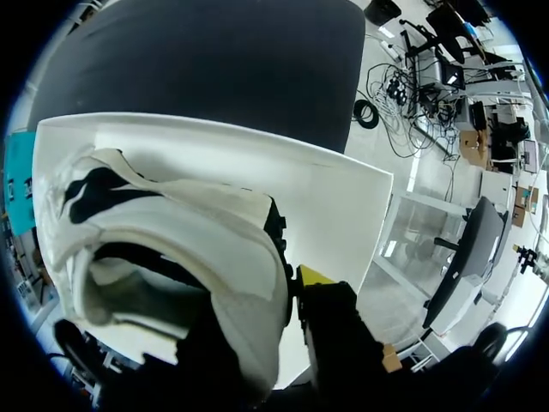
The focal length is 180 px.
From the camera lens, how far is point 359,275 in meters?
0.112

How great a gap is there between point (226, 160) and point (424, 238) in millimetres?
1860

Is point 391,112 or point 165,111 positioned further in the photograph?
point 391,112

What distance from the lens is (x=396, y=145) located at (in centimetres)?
104.6

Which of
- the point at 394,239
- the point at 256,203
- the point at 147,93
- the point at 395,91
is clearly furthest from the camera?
the point at 394,239

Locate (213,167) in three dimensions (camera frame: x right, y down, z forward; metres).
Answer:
(-0.079, -0.043, 0.210)

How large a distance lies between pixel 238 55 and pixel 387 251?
1.527 metres

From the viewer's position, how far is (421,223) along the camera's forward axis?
1236 mm

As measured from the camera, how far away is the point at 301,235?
233mm

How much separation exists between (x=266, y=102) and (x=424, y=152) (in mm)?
1542

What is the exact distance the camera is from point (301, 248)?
22.7 cm

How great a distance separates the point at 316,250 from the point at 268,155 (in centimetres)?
12.3

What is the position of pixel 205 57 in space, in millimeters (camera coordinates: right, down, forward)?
(-100, -201, 176)

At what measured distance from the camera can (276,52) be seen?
188 millimetres

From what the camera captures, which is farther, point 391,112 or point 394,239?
point 394,239

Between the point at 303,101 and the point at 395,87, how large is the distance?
1254mm

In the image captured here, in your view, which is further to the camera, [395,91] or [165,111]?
[395,91]

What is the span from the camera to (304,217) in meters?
0.234

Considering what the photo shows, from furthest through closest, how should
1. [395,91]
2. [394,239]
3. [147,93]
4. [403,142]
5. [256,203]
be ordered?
[394,239] → [403,142] → [395,91] → [147,93] → [256,203]

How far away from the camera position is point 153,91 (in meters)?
0.175

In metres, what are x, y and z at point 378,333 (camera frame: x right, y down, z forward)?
(1.296, 1.680, 1.594)

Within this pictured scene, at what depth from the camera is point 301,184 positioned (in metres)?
0.233

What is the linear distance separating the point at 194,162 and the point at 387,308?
2.181 metres
